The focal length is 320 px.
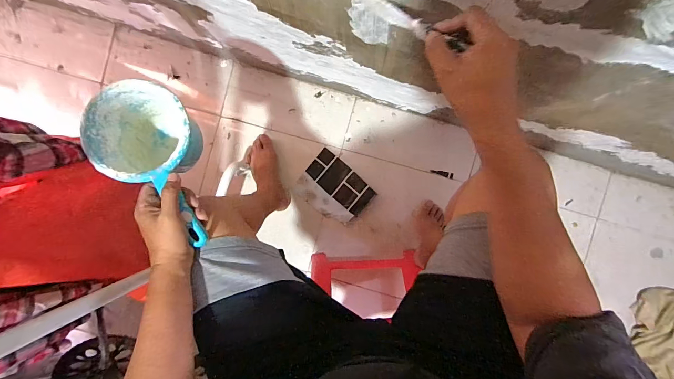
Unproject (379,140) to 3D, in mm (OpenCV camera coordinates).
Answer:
(130, -151, 973)

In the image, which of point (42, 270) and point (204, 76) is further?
point (204, 76)

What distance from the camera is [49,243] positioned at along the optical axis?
526mm

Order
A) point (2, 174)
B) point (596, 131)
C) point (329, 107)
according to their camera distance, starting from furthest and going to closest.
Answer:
point (329, 107), point (596, 131), point (2, 174)

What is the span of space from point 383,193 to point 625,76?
1.994 ft

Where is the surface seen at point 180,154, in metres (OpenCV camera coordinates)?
(-0.227, -0.051, 0.459)

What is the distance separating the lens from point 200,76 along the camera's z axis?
1.001 meters

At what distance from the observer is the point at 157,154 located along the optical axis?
571 millimetres

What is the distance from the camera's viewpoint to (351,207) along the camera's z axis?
3.194 feet

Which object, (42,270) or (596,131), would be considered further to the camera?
(596,131)

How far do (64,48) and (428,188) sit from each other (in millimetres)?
1253

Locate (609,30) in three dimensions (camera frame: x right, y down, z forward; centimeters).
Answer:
(31.9, -18.7, 37.2)

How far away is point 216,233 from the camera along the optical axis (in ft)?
1.602

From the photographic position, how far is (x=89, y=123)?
0.444 m

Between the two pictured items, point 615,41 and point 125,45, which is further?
point 125,45

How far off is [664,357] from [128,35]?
1.862m

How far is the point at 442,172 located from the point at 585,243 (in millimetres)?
480

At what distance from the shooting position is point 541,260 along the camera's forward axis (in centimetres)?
33.0

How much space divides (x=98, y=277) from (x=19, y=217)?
0.171 m

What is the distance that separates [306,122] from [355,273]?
494 mm

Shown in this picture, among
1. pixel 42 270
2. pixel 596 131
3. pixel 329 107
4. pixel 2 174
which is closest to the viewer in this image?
pixel 2 174

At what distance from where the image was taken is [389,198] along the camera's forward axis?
0.969m

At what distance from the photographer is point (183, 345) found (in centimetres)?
38.6
